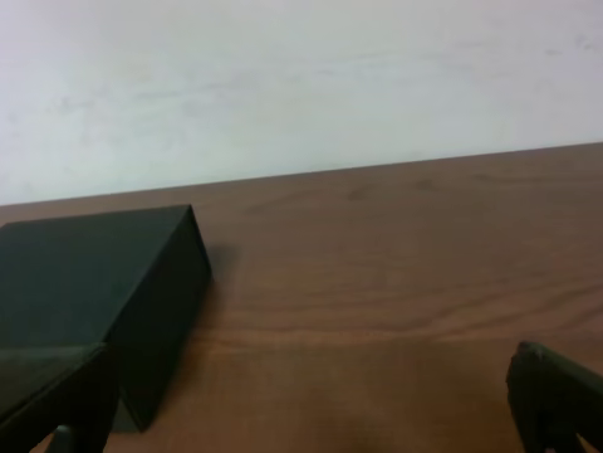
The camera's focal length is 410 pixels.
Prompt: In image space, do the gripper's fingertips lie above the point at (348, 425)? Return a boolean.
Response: true

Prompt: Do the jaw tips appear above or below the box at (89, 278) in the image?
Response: below

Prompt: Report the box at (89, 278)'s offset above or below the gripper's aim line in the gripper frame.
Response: 92 millimeters down

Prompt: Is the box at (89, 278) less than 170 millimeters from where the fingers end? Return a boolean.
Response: false

